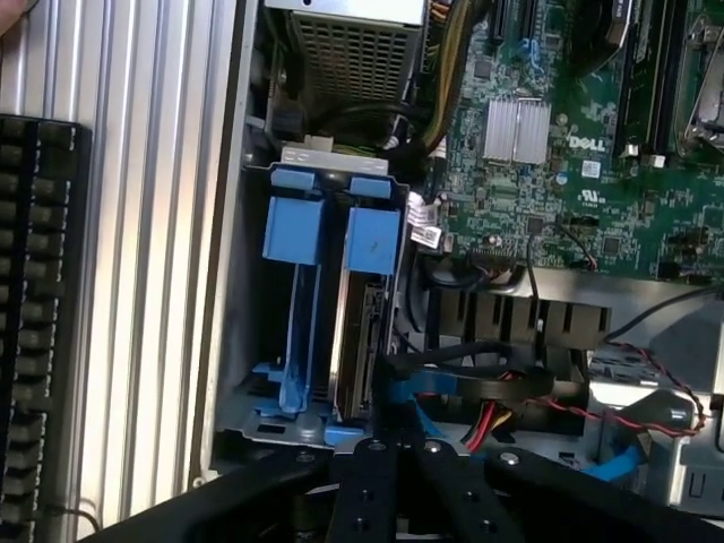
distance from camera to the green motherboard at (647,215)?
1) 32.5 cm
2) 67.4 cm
1) 32.5 cm

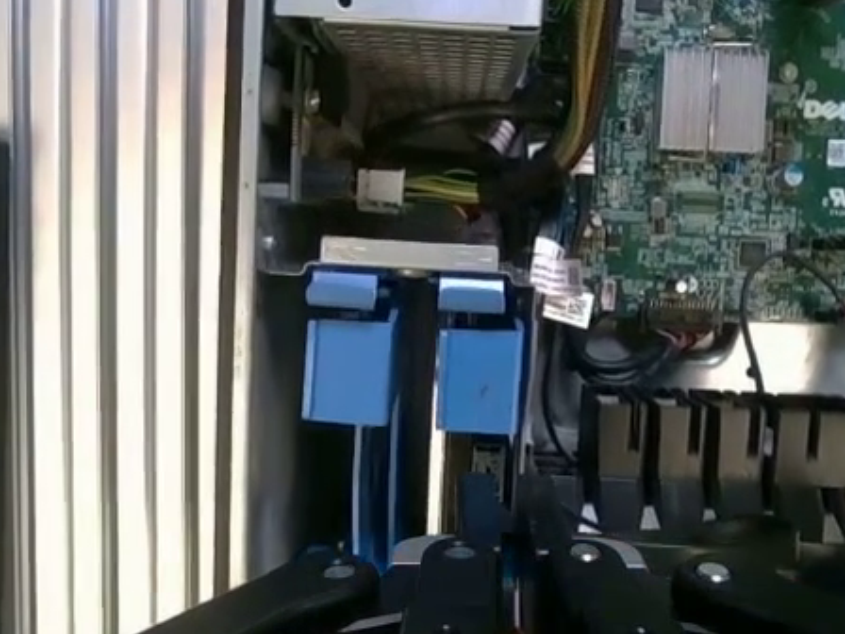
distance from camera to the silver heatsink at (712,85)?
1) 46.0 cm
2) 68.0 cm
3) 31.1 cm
3) 31.1 cm

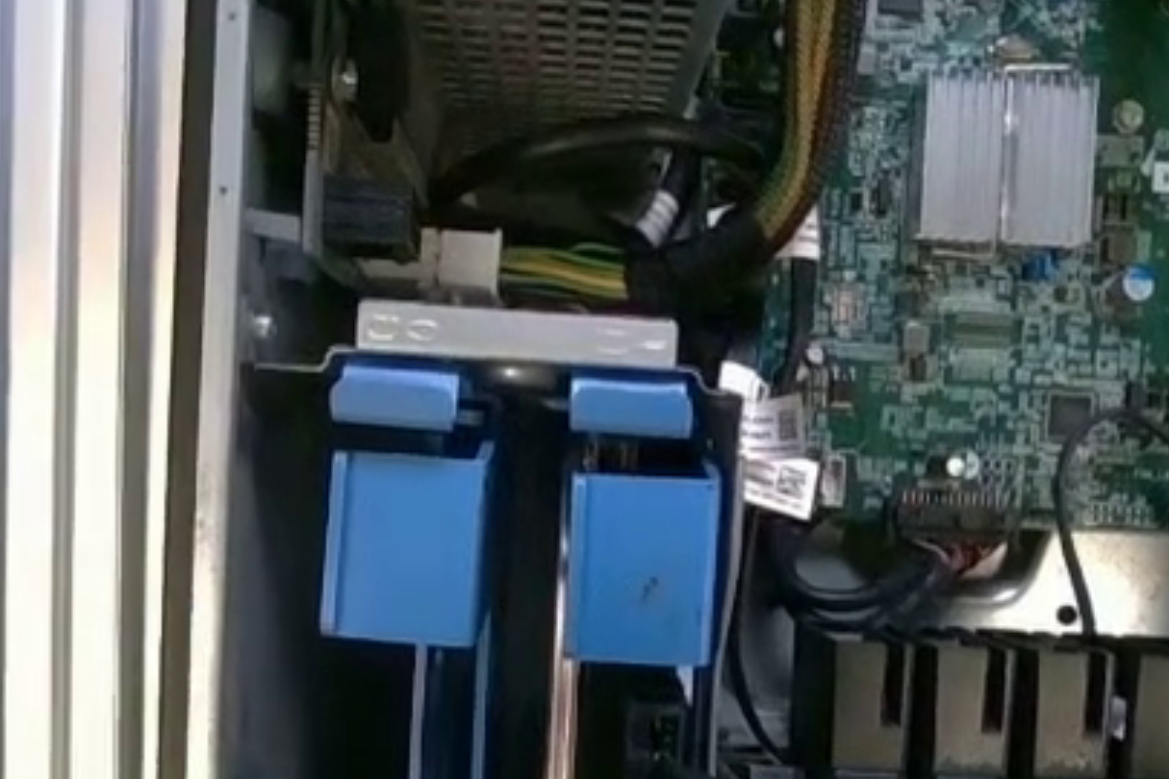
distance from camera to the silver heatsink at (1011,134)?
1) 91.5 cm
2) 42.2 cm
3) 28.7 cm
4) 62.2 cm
3) 28.7 cm

